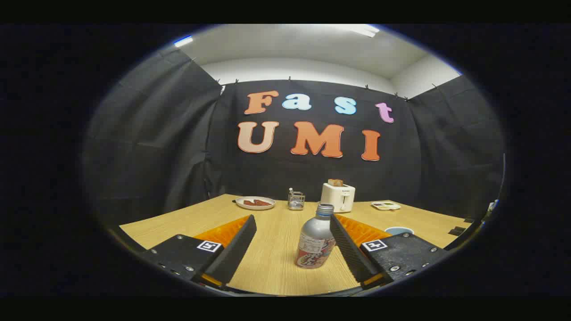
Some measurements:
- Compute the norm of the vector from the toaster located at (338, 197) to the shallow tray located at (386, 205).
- The distance is about 0.346 metres.
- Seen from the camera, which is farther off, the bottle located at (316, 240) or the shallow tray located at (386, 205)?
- The shallow tray is the more distant one.
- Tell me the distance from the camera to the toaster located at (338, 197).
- Roughly 0.585 metres.
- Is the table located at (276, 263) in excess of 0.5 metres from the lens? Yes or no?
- No.
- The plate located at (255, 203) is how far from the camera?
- About 0.712 metres from the camera.
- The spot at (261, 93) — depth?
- About 0.884 metres.
